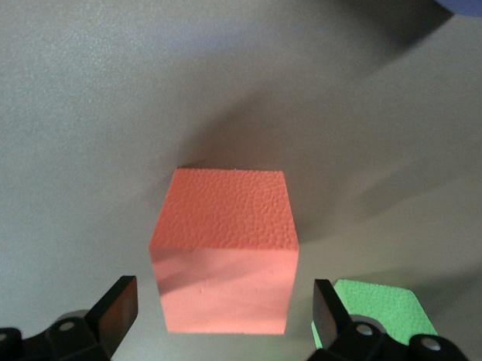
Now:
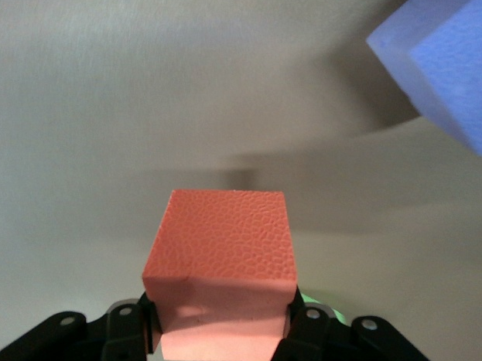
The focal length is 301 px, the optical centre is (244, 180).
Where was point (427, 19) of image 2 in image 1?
out of view
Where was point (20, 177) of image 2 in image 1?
[3, 249]
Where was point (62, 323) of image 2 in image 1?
on the gripper
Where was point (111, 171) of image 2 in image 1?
[94, 213]
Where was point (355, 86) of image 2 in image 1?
[350, 6]
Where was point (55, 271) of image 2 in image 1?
hidden
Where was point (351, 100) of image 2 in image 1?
[350, 26]
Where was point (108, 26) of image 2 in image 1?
[14, 40]
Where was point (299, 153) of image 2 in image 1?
[303, 120]
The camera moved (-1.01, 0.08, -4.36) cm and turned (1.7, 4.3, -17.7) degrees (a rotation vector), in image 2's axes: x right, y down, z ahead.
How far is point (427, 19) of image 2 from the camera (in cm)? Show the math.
Same point in image 1: out of view, so can't triangulate
Depth ≈ 11.3 cm
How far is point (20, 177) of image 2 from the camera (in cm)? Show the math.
Same point in image 1: (3, 249)
Lens distortion: small
With the camera's turn undone = (3, 249) rotated by (-1.7, -4.3, 17.7) degrees = (-49, 177)
Disparity in x = -49 - 20 = -69 px
Pixels from centre = -49 - 244 = -293 px
Depth = (focal length · move right - pixels from centre · move ahead) / disparity = (301 · (-1.01) - (-293) · (-4.36)) / (-69) = (-304.01 - 1277.48) / (-69) = -1581.49 / (-69) = 22.9 cm
